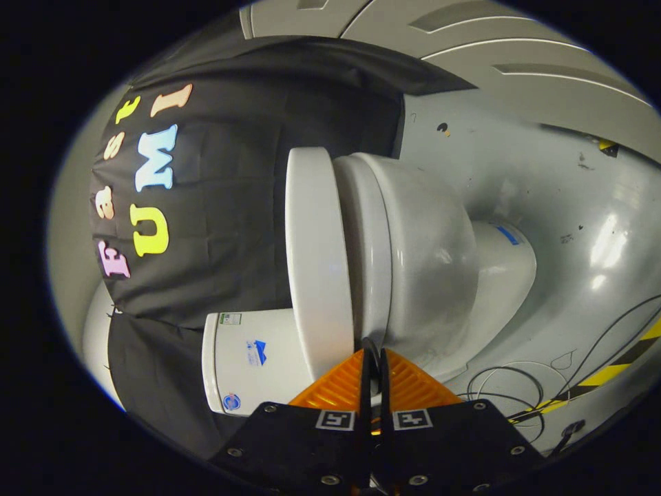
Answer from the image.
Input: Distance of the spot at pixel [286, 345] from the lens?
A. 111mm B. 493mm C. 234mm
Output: B
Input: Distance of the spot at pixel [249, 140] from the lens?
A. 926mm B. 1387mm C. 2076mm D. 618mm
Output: A
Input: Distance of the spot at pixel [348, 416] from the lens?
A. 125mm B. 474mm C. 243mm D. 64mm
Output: D
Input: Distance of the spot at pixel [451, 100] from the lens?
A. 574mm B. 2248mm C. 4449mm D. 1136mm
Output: A
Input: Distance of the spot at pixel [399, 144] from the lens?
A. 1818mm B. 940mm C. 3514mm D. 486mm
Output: B
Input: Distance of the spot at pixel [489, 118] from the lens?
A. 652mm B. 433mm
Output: B
